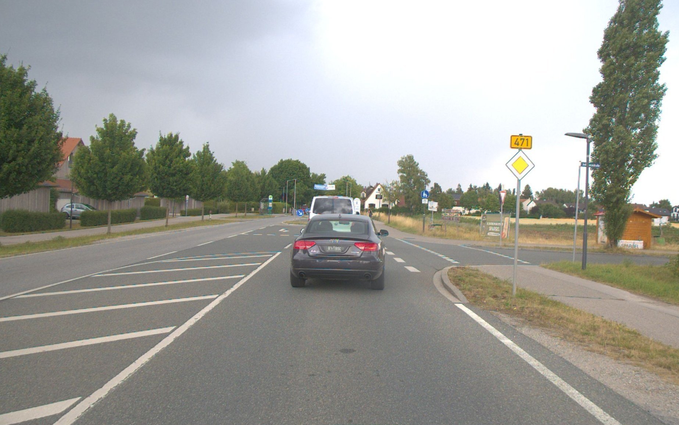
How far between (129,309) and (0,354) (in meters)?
3.07

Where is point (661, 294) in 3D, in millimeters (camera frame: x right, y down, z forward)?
(7180, 1743, 13161)

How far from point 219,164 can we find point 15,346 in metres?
53.8

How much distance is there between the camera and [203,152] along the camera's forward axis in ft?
194

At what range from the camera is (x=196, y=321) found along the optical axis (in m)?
7.96

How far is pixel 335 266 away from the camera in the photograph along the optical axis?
34.2 ft

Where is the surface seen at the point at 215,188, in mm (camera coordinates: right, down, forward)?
(-12083, -2277, 58139)

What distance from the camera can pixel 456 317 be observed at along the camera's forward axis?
27.8 ft

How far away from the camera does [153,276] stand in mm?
12760

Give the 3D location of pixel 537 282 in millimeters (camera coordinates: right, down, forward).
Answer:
(4820, 1633, 14426)

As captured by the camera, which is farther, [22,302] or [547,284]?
[547,284]

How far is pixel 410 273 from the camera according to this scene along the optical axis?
14427mm

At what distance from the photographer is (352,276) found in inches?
411

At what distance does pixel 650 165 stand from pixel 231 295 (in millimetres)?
26606

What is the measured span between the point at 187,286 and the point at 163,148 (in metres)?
38.0

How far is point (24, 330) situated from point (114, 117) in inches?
1194

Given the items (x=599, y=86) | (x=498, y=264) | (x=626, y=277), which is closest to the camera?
(x=626, y=277)

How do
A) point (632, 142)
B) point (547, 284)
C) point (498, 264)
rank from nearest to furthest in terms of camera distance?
1. point (547, 284)
2. point (498, 264)
3. point (632, 142)

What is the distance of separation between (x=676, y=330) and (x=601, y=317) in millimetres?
1057

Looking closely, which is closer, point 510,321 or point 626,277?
point 510,321

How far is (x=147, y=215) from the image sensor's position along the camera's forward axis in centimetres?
5968

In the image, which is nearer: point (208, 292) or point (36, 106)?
point (208, 292)

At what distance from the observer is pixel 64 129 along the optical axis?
25.1 meters
